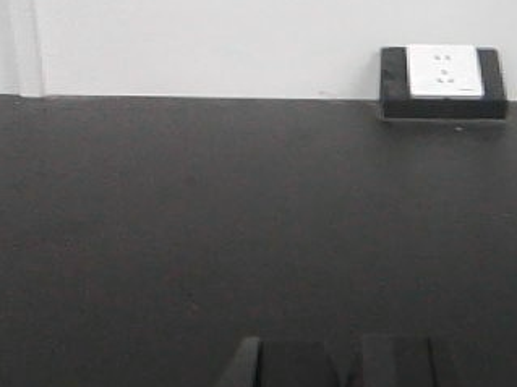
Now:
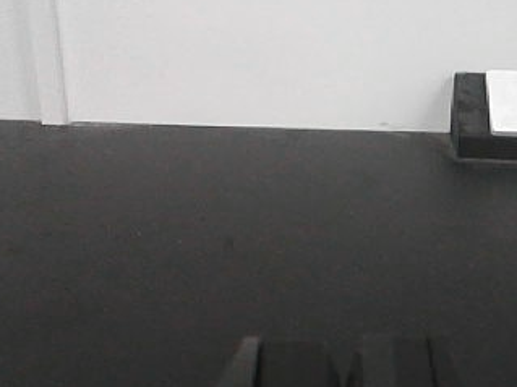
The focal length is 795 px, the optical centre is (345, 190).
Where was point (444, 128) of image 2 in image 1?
[374, 96]
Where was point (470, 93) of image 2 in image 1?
[394, 63]
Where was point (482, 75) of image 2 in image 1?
[403, 48]
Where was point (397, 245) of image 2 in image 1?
[327, 179]
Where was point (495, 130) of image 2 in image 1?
[414, 94]
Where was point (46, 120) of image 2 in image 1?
[24, 93]
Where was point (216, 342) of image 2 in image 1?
[179, 243]
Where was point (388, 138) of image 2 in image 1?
[325, 104]
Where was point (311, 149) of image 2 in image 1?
[259, 113]
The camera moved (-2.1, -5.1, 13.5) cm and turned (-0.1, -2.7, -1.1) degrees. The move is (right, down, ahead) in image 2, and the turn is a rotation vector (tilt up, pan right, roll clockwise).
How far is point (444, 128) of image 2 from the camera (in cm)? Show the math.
In image 1: (374, 96)
Lens distortion: small
Without the rotation = (374, 96) rotated by (0.1, 2.7, 1.1) degrees = (413, 95)
Disparity in y = 95 - 128 = -33 px
Pixels from centre = 95 - 190 = -95 px
Depth = (focal length * move down - pixels from centre * move ahead) / disparity = (795 * (-5.1) - (-95) * 13.5) / (-33) = (-4054.5 - (-1282.5)) / (-33) = -2772 / (-33) = 84.0 cm
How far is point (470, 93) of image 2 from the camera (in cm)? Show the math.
In image 1: (394, 63)
Lens distortion: small
Without the rotation = (394, 63) rotated by (0.1, 2.7, 1.1) degrees = (434, 62)
Disparity in x = 434 - 470 = -36 px
Pixels from centre = 434 - 345 = 89 px
Depth = (focal length * move right - pixels from centre * move ahead) / disparity = (795 * (-2.1) - 89 * 13.5) / (-36) = (-1669.5 - 1201.5) / (-36) = -2871 / (-36) = 79.8 cm
